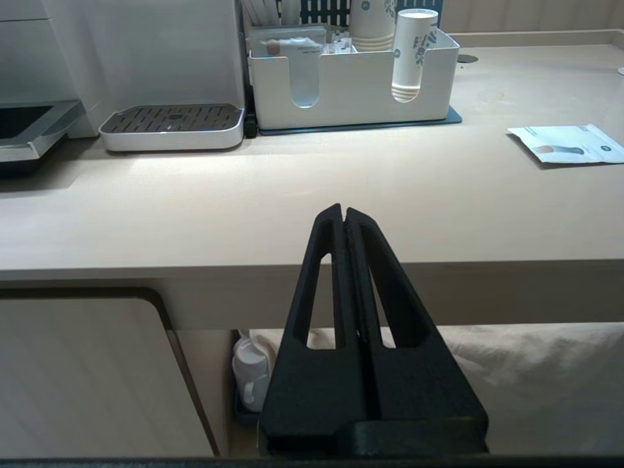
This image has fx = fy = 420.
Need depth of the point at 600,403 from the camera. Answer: approximately 69.2 centimeters
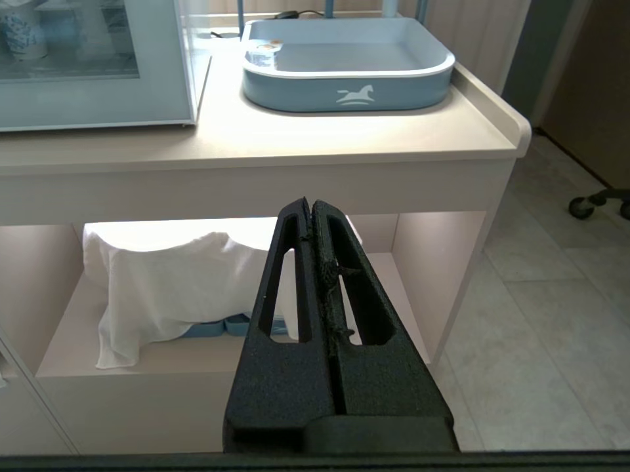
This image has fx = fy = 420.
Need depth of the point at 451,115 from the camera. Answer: approximately 64.9 centimeters
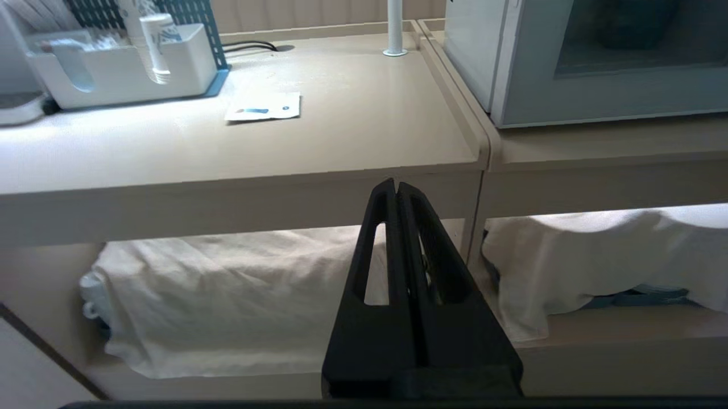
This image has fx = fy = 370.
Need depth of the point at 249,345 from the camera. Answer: approximately 83.2 centimeters
